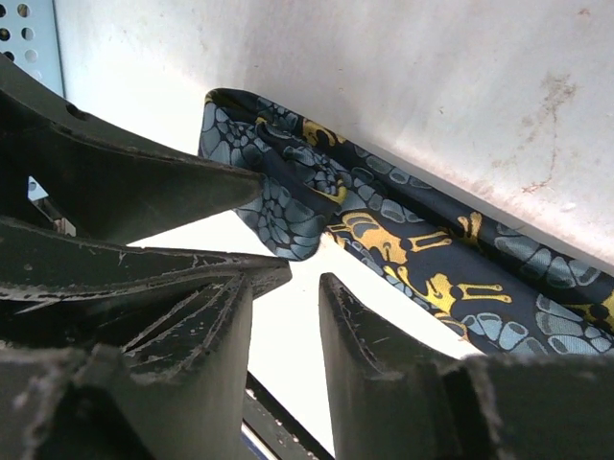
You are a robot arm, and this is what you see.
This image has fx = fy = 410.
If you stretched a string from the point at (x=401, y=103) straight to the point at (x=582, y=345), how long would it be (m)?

0.114

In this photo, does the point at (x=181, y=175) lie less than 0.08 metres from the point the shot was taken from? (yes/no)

No.

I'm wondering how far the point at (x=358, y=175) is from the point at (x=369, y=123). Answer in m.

0.024

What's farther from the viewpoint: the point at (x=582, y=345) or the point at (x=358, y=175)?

point at (x=358, y=175)

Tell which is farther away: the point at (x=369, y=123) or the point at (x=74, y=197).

point at (x=369, y=123)

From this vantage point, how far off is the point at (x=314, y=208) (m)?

0.171

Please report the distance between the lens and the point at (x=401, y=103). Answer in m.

0.173

